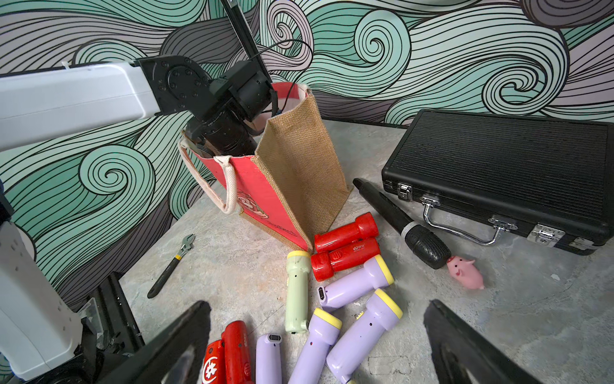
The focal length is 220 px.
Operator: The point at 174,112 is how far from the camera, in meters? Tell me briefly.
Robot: The distance between the lens and the point at 174,112 is 0.279 m.
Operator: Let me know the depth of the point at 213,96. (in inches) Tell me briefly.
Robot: The point at 213,96 has a depth from the camera of 11.8 in.
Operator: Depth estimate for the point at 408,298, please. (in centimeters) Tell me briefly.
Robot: The point at 408,298 lies at roughly 33.7 cm from the camera.
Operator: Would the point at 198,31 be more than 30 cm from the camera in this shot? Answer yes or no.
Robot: Yes.
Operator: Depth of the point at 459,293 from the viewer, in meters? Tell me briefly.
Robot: The camera sees the point at 459,293 at a depth of 0.319 m.
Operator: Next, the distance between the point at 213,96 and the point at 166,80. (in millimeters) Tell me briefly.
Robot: The 3D distance between the point at 213,96 and the point at 166,80 comes to 56 mm.
